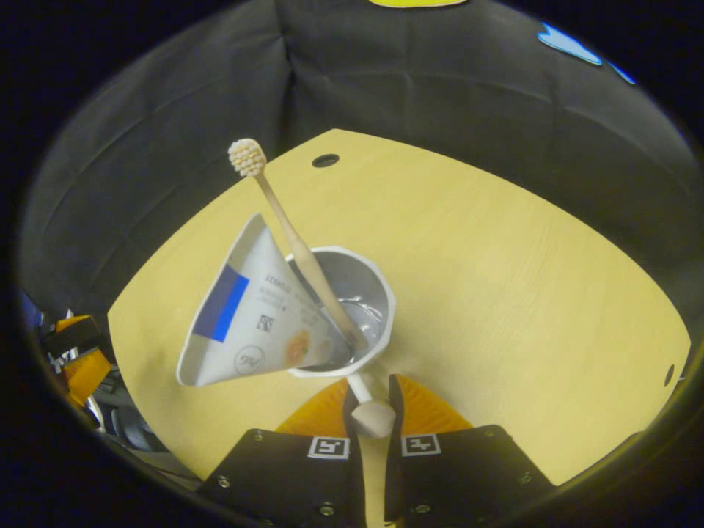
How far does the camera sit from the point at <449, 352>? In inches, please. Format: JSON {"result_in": 7.6}
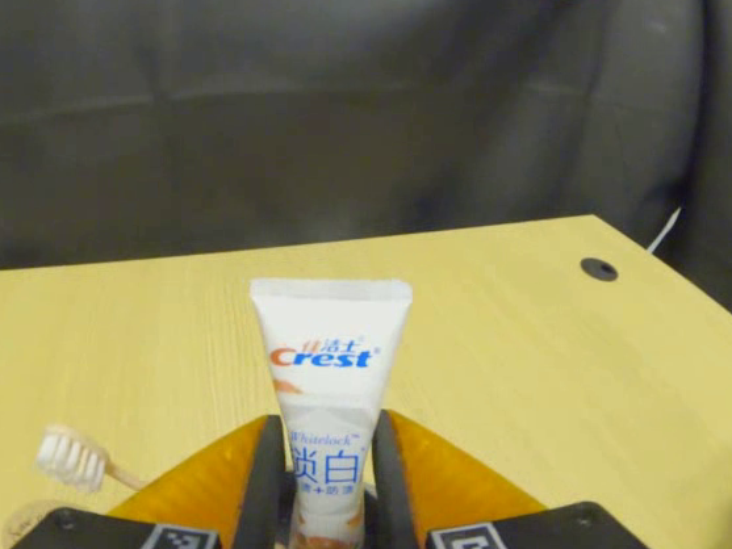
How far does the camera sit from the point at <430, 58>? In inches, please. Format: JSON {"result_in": 18.6}
